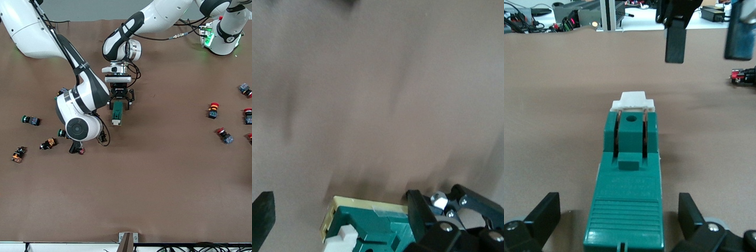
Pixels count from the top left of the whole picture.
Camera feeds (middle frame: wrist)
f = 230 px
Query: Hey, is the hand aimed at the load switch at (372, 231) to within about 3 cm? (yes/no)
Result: no
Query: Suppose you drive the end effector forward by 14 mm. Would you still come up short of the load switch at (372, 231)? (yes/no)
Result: yes
